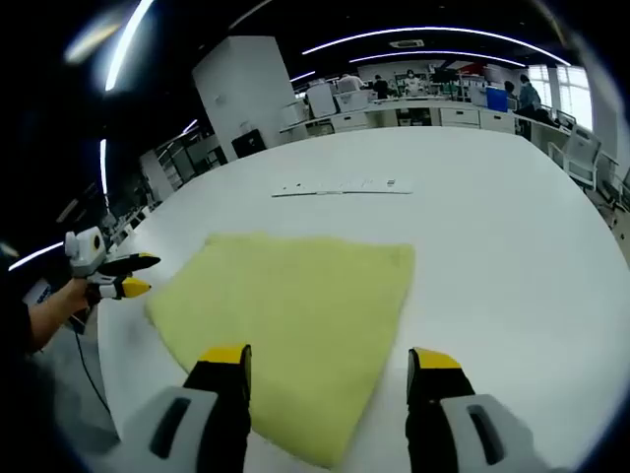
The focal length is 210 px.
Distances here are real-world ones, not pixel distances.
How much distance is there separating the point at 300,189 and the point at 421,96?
17.529 ft

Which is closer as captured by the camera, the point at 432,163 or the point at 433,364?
the point at 433,364

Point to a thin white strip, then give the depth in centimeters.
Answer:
(343,186), 37.2 centimeters

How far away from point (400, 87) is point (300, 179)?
5.441 m

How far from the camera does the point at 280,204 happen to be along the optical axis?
0.392 meters

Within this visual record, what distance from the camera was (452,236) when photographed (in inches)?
8.02

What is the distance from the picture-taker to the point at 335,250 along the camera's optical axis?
9.29 inches

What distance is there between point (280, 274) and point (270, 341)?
83 mm

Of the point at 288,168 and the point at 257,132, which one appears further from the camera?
the point at 257,132

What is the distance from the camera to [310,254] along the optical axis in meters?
0.243

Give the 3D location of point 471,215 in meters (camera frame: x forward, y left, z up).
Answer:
(0.220, -0.189, 0.048)

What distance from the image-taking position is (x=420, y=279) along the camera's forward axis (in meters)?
0.178

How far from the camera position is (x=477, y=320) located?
12.8cm

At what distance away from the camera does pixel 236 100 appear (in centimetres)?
198.2

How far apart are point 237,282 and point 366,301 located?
16.1cm

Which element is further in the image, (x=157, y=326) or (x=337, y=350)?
(x=157, y=326)

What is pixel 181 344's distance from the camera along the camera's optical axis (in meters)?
0.186

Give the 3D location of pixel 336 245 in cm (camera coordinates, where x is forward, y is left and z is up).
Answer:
(24.3, -1.2, 0.7)
